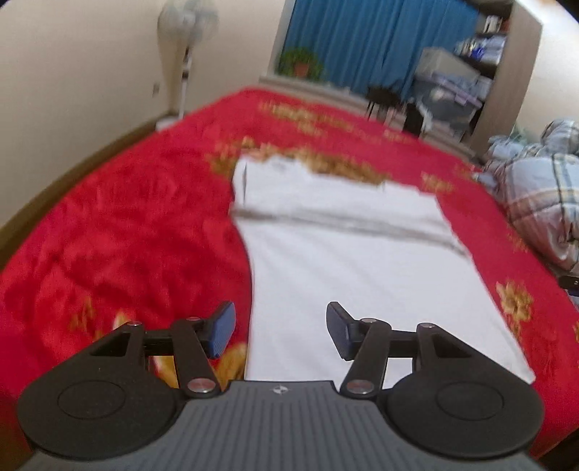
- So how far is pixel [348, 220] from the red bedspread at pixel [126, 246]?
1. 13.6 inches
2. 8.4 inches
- 1.
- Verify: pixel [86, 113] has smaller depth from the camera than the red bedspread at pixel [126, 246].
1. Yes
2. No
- 2.
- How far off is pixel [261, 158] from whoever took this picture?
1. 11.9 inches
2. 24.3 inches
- 2.
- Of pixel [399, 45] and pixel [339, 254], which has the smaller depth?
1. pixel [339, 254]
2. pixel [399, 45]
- 1.
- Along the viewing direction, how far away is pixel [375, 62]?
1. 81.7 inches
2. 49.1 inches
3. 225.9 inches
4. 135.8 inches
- 1.
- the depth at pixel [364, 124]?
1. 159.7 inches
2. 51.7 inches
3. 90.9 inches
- 2.
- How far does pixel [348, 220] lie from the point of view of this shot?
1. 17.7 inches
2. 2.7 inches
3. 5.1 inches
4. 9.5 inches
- 1.
